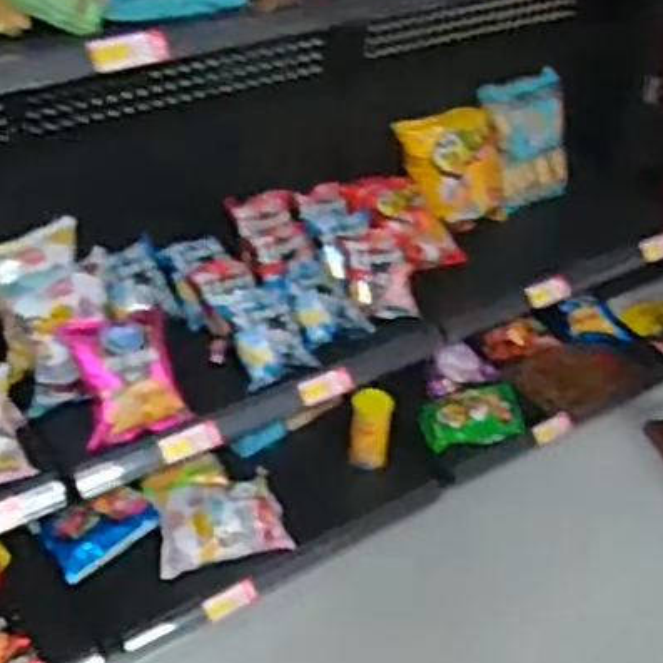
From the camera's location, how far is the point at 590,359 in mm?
2140

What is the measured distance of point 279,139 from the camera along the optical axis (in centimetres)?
181.4

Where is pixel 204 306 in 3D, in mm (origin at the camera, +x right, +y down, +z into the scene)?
(-211, -41, 1699)

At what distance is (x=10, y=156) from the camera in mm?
1550

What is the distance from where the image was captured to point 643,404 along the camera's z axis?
6.980 ft

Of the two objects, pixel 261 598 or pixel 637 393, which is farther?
pixel 637 393

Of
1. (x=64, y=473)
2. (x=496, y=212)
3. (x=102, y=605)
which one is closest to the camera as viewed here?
(x=64, y=473)

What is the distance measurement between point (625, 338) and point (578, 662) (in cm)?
75.3

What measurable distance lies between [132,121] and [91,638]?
853 mm

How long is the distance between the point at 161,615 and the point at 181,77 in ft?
2.874

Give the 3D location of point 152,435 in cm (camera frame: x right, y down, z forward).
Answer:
(-26.9, 15.7, 153.8)

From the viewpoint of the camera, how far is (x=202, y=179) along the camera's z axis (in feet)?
5.804

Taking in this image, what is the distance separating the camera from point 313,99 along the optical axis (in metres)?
1.805

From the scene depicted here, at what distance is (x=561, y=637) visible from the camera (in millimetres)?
1868

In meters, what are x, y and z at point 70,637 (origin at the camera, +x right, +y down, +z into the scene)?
(-0.428, 0.504, 1.682)

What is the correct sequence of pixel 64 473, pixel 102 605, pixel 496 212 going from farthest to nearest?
pixel 496 212, pixel 102 605, pixel 64 473

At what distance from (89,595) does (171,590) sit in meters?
0.134

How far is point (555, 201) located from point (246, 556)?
38.94 inches

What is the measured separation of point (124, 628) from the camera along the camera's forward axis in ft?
5.465

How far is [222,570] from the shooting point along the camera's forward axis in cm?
173.7

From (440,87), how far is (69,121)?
720mm

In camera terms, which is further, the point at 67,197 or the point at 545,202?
the point at 545,202

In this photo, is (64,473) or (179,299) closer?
(64,473)
